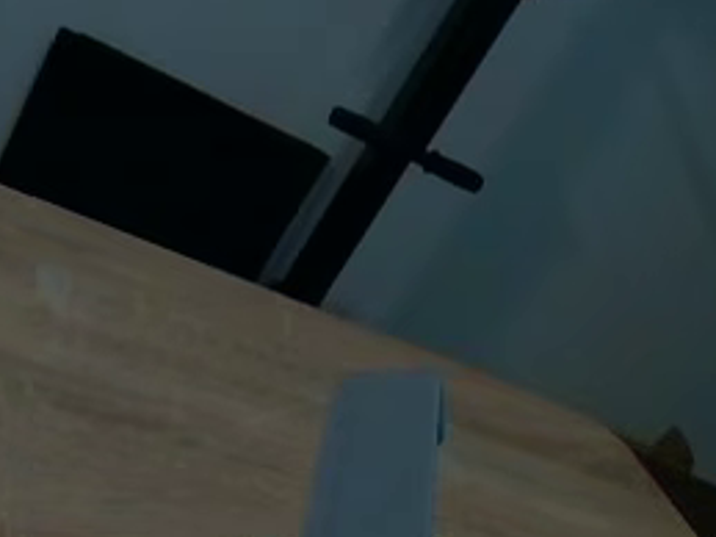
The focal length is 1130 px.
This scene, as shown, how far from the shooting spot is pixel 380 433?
0.365 feet

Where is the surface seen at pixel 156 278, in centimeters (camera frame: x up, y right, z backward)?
(-0.5, -9.2, -51.6)

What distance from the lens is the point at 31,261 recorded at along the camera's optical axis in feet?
1.522

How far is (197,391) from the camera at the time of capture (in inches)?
17.50

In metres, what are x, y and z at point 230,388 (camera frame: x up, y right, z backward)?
(-0.050, -0.052, -0.462)

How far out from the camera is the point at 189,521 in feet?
1.192

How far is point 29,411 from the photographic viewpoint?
368mm

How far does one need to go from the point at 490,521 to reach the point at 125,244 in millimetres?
209

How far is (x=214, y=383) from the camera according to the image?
0.459 meters

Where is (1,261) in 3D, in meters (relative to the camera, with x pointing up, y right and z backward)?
(0.003, -0.144, -0.450)

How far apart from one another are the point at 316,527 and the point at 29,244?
1.313 ft

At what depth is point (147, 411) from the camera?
41.0cm

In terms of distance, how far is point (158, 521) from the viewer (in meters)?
0.354

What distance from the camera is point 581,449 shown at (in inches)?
24.93
